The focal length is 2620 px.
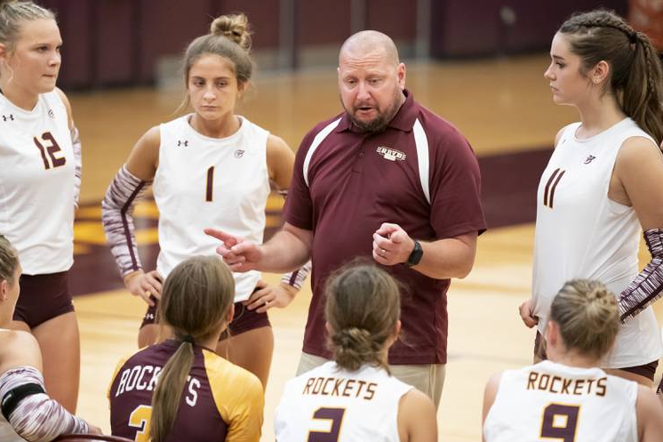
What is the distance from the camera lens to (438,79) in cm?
3763

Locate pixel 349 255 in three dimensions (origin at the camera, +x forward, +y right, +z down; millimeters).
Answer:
(7875, 55, 104)

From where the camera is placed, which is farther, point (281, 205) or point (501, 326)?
point (281, 205)

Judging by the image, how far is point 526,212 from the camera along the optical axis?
20646mm

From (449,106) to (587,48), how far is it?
2429cm

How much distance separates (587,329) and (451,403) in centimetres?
529

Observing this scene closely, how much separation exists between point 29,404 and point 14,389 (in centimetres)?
8

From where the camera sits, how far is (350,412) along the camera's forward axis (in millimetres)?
6259

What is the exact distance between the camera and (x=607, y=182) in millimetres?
7557

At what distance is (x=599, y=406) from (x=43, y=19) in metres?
3.61

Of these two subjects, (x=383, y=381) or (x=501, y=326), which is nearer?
(x=383, y=381)

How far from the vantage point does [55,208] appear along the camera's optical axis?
9.14 metres

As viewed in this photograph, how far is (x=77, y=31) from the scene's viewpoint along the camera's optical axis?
32.0m

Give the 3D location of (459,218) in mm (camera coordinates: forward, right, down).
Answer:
(7689, 377, -8)

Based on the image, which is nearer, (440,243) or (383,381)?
(383,381)

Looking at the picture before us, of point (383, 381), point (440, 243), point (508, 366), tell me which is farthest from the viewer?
point (508, 366)

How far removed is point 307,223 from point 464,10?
110 feet

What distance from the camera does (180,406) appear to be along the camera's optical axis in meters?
6.59

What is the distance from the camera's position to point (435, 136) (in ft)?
25.7

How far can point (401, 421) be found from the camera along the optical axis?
20.6 ft

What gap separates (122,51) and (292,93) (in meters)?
2.30

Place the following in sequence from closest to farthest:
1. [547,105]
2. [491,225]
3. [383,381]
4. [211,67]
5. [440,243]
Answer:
[383,381], [440,243], [211,67], [491,225], [547,105]

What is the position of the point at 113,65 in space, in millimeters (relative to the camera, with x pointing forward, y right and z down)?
(33487, -2791, -1989)
